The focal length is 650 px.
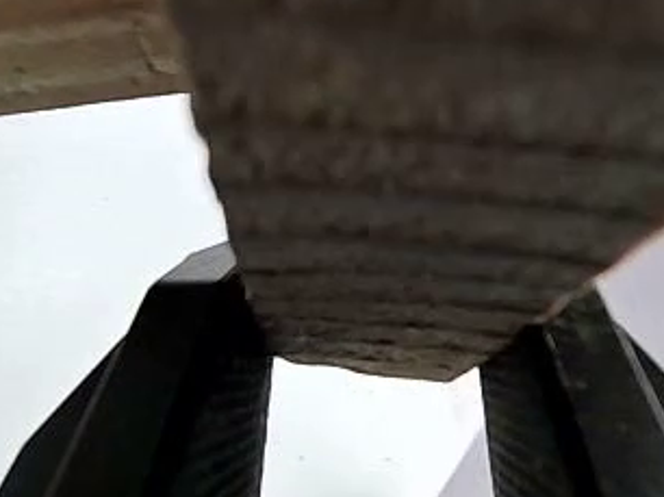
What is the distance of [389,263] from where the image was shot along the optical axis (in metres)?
0.061

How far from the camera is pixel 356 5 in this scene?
0.039 metres

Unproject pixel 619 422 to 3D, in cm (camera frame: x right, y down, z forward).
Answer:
(2.6, 1.5, 5.9)

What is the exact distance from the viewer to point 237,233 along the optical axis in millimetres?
61

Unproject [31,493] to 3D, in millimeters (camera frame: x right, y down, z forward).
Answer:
(-27, 22, 62)

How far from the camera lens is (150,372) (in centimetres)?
6.4

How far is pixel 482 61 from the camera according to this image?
1.65 inches

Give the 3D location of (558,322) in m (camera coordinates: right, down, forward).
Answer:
(0.023, 0.007, 0.066)

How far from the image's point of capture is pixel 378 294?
0.066m

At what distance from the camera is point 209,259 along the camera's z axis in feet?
0.265

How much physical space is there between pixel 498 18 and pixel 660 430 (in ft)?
0.134

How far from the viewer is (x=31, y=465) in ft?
0.208

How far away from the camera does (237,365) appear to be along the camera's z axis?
0.237 ft
